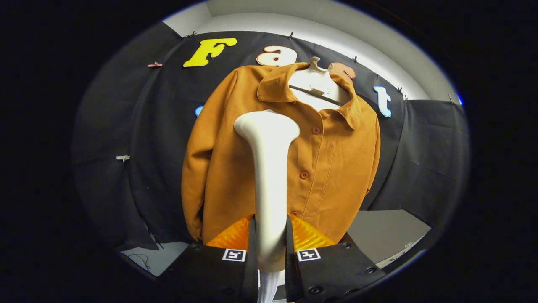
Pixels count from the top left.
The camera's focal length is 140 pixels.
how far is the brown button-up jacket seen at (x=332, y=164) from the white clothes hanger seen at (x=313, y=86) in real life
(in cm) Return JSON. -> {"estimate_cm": 19.5}
